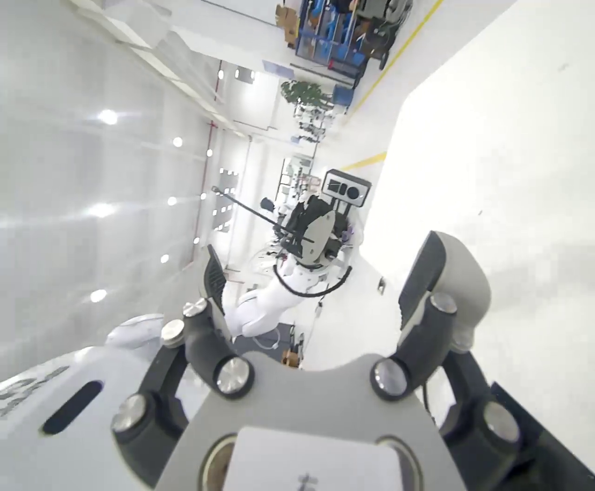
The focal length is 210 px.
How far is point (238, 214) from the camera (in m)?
7.516
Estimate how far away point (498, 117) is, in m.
0.343
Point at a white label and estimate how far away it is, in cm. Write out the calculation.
Location: (267, 459)
Edge pixels: (231, 458), (398, 458)
Span in pixels = 398 − 231 = 167 px
Physical span ≈ 3.5 cm
Distance = focal length × physical span / span in pixels = 210 × 3.5 / 167 = 4.4 cm
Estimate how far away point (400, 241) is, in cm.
54.3
